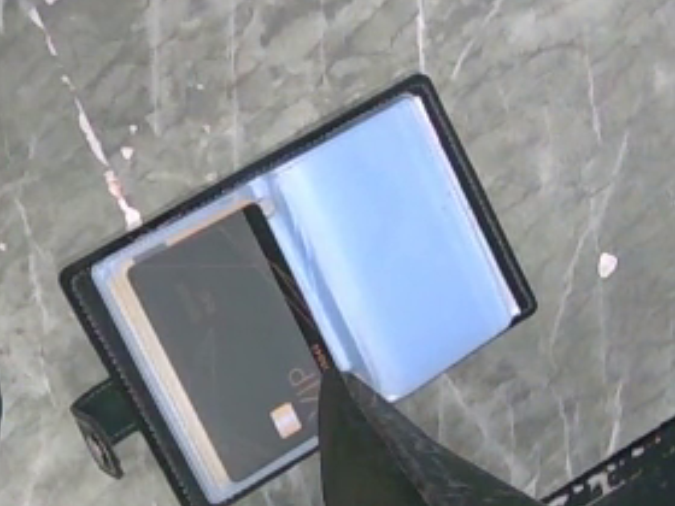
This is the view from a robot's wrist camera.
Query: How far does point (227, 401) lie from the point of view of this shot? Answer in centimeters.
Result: 33.0 centimeters
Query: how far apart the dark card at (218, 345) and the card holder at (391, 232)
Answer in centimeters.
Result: 7.8 centimeters
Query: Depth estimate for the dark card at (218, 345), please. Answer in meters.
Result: 0.328 meters
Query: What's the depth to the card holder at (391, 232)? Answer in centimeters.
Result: 35.5 centimeters
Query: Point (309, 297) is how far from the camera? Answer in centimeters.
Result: 34.2 centimeters
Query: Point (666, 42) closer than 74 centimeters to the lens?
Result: yep
